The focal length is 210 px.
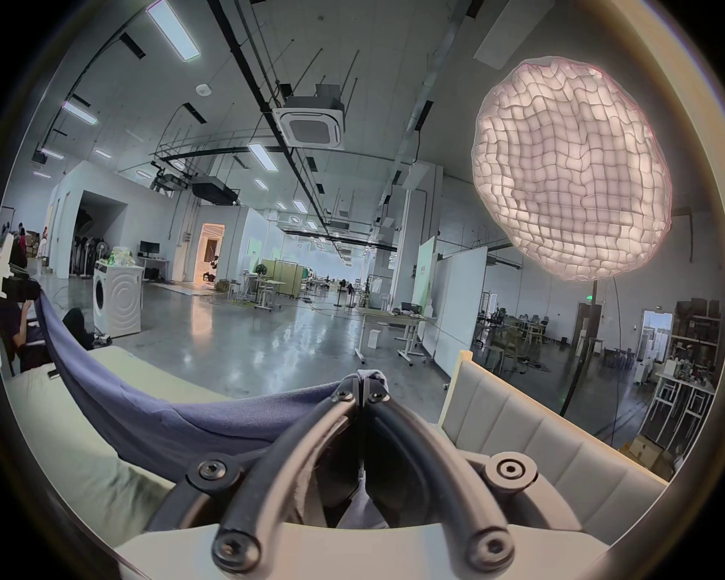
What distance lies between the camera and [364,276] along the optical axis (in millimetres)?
7119

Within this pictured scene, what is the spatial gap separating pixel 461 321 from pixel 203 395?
2765 mm

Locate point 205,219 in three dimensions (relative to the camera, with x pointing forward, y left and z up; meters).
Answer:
(5.969, 5.550, 2.475)

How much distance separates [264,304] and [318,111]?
433.8 centimetres

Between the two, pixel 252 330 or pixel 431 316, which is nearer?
pixel 252 330

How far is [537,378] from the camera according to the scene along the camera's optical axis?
2968 mm

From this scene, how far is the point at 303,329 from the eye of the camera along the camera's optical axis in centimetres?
412.3

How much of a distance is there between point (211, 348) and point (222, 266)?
4.958 meters

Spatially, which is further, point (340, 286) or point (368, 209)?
point (368, 209)

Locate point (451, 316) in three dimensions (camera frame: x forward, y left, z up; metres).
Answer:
(2.992, -1.304, -0.384)

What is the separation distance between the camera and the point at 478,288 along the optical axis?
2.322 metres

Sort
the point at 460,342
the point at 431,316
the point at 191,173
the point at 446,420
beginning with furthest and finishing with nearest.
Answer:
1. the point at 191,173
2. the point at 431,316
3. the point at 460,342
4. the point at 446,420

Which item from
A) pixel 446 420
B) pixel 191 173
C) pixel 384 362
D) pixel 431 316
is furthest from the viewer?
pixel 191 173

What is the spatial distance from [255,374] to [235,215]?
6.205 metres

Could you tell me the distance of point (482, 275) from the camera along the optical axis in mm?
2265

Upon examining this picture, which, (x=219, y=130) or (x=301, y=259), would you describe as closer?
(x=219, y=130)

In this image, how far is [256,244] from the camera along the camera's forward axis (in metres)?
6.829

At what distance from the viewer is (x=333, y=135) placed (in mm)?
2720

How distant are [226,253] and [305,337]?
4733 mm

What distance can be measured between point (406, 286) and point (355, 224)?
320.2cm

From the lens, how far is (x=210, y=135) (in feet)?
12.791

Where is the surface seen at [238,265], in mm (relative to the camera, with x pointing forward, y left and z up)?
(6154, 4027, 794)

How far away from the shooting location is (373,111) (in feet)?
12.638
